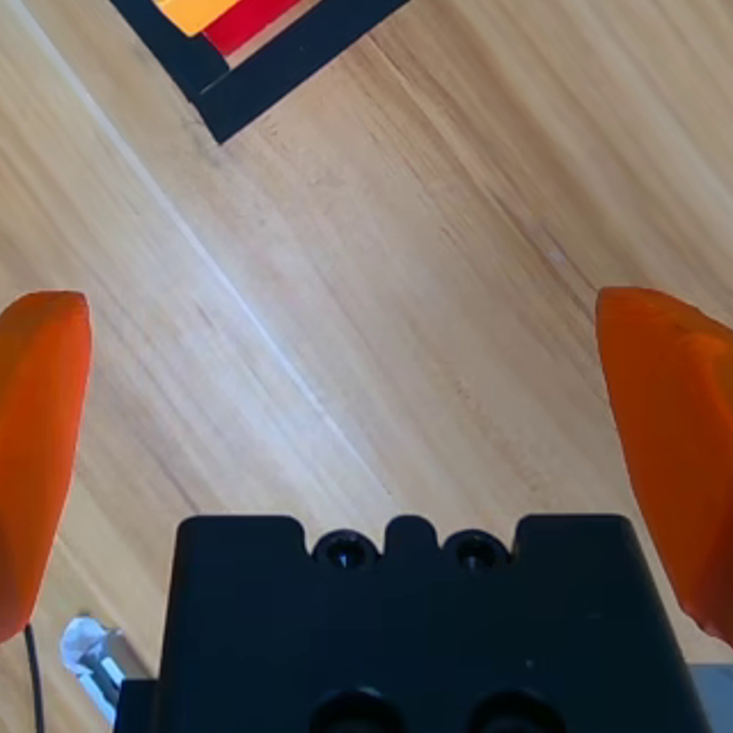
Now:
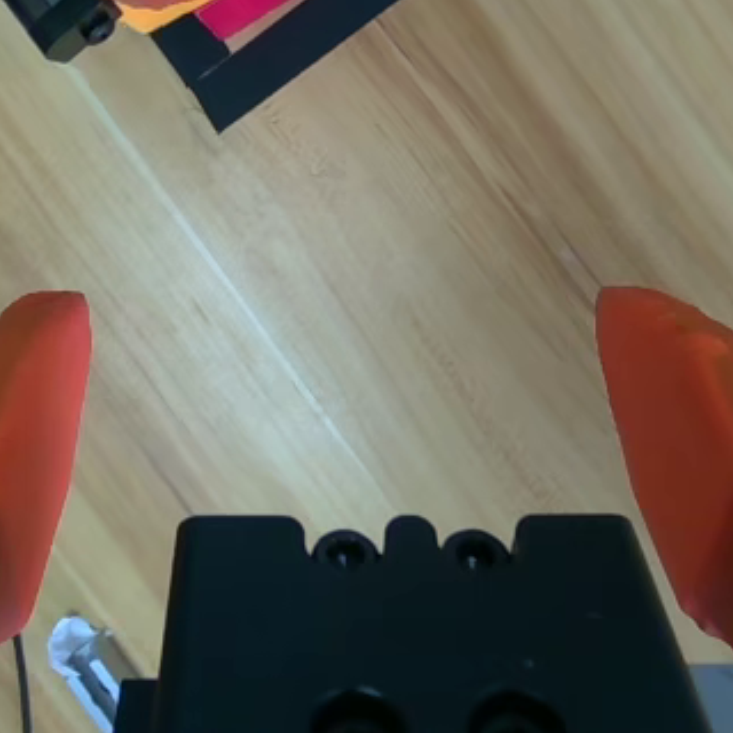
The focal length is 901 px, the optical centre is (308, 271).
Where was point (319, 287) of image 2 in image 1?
[319, 291]
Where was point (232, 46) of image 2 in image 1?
[232, 62]
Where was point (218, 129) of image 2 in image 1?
[219, 141]
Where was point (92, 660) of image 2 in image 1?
[104, 659]
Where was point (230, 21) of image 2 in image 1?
[230, 37]
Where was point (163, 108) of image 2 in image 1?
[167, 122]
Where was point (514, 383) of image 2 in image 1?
[508, 380]
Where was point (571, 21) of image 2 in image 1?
[554, 32]
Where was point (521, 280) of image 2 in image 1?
[512, 280]
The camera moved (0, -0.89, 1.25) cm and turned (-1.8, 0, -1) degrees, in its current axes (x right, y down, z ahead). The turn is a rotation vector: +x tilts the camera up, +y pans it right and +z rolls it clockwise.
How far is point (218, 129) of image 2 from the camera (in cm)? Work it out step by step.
Match in image 1: (219, 141)
Lens distortion: small
Without the rotation = (219, 141) rotated by (1.8, 0, 1) degrees = (221, 110)
Parallax in y = 110 - 129 = -19 px
Pixels from centre = 110 - 271 = -161 px
Depth = (focal length × move down - pixels from centre × move ahead) / parallax = (901 × (-0.89) - (-161) × 1.25) / (-19) = (-801.89 - (-201.25)) / (-19) = -600.64 / (-19) = 31.6 cm
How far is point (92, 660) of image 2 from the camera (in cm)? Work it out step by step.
Match in image 1: (104, 659)
Lens distortion: small
Without the rotation = (104, 659) rotated by (1.8, 0, 1) degrees = (100, 622)
Parallax in y = 622 - 660 = -38 px
Pixels from centre = 622 - 271 = 351 px
Depth = (focal length × move down - pixels from centre × move ahead) / parallax = (901 × (-0.89) - 351 × 1.25) / (-38) = (-801.89 - 438.75) / (-38) = -1240.64 / (-38) = 32.6 cm
